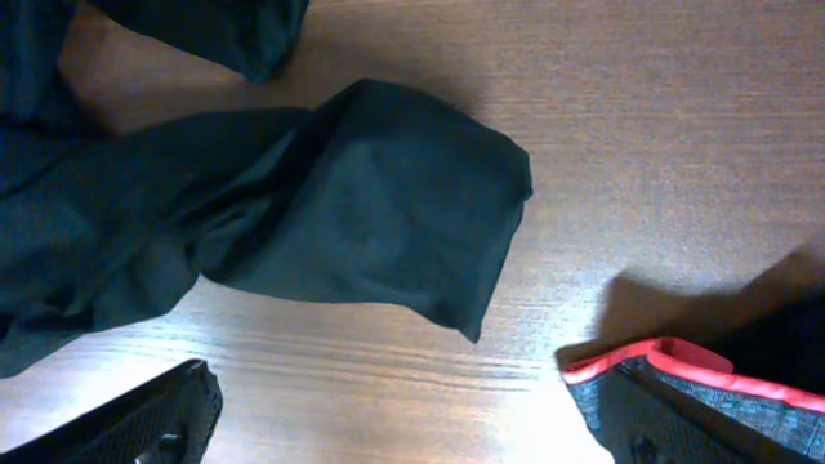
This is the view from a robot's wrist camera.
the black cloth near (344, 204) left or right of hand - left
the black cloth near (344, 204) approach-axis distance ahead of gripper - 154 mm
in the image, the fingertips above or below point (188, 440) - above
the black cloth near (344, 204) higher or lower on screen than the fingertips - higher
